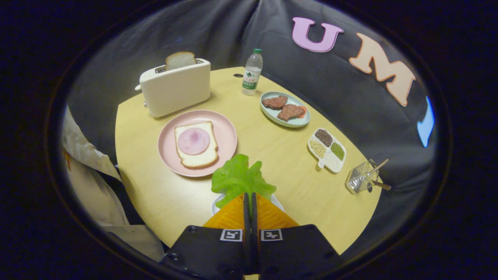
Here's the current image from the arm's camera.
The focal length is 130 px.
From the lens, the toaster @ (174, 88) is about 0.278 meters away.
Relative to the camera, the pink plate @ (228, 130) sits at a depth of 0.338 meters.
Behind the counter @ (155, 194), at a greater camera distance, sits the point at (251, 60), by 0.140 meters.
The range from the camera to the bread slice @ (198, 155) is 0.271 meters.
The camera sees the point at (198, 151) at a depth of 0.272 meters.
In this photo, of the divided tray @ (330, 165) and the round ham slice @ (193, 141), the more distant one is the divided tray.
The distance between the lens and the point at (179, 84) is 0.279 meters.
